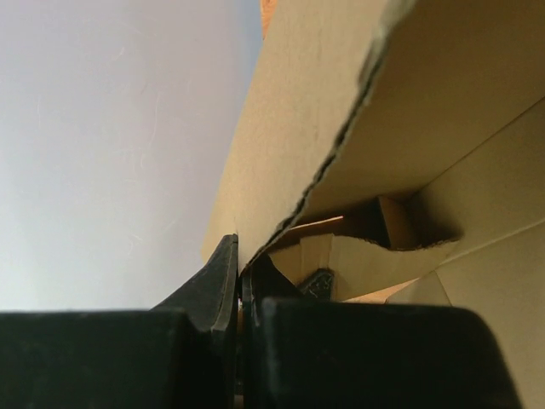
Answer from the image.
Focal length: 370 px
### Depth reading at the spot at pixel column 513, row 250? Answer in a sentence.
By my estimate, the spot at pixel column 513, row 250 is 24.1 cm from the camera.

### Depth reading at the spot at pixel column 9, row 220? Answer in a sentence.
By my estimate, the spot at pixel column 9, row 220 is 52.3 cm from the camera.

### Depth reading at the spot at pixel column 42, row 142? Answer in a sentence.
By my estimate, the spot at pixel column 42, row 142 is 52.1 cm from the camera.

